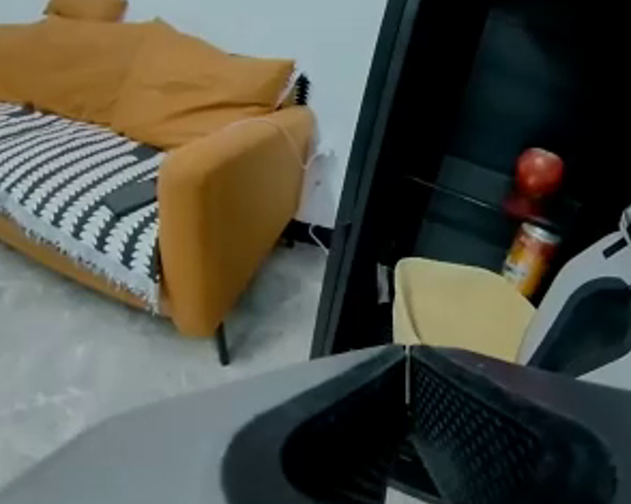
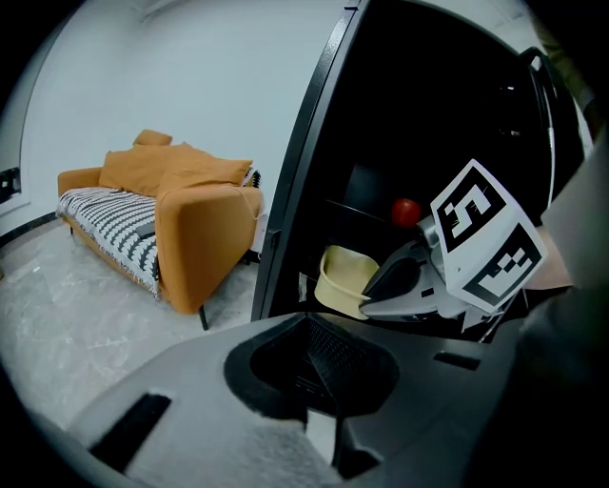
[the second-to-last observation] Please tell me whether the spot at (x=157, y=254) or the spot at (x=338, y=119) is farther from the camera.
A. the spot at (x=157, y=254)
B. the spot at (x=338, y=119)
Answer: B
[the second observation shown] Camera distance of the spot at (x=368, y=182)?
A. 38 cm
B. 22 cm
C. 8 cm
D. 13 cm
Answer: A
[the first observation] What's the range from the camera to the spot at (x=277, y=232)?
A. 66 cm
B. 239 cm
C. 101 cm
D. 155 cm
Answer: C
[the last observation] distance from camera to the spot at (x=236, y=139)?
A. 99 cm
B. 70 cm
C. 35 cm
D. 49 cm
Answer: B
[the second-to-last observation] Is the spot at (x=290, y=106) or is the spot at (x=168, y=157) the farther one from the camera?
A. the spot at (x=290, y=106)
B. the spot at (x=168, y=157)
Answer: A
